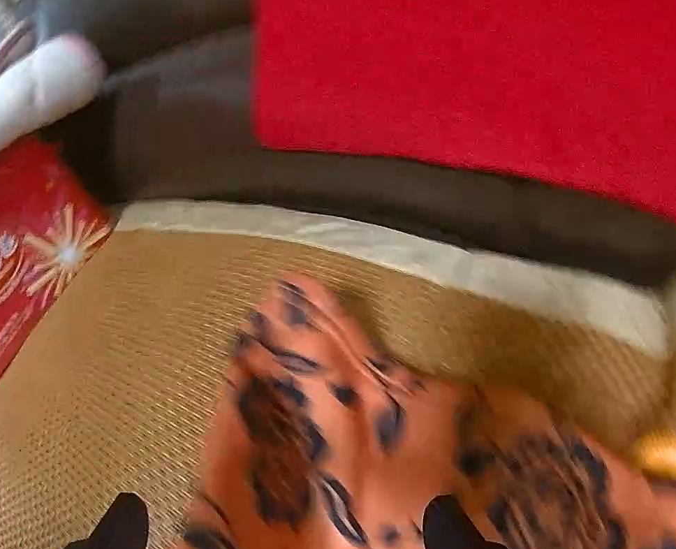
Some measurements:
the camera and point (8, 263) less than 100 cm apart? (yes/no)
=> yes
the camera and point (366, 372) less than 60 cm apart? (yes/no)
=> yes
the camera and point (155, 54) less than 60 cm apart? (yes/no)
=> yes
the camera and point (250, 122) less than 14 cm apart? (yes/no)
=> no
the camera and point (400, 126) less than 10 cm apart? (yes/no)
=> no
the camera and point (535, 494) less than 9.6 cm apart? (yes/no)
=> no
